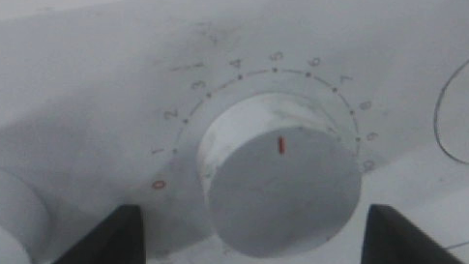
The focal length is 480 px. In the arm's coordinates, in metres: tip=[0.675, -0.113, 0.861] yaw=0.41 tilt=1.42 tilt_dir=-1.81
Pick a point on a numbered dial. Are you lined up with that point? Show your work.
Numbered dial: at (279, 183)
Going straight down, the gripper lands at: (255, 239)
Error right in the image ≈ -0.010 m (measured in the arm's xy plane; from this camera angle, the point appears right of the landing spot)
Error up in the image ≈ 0.017 m
Image right, in the arm's axes = (cos(yaw), sin(yaw)) = (cos(0.41), sin(0.41)) = (0.917, 0.399)
Image up, in the arm's axes = (-sin(yaw), cos(yaw)) = (-0.399, 0.917)
Move = error right × image right + error up × image up = -0.010 × (0.917, 0.399) + 0.017 × (-0.399, 0.917) = (-0.016, 0.012) m
Target = tip + move = (0.675, -0.113) + (-0.016, 0.012) = (0.659, -0.101) m
Length of the move = √((-0.016)² + 0.012²) = 0.02000 m
Lined up (within 0.02 m)? 0.02000 ≥ 0.02, so no
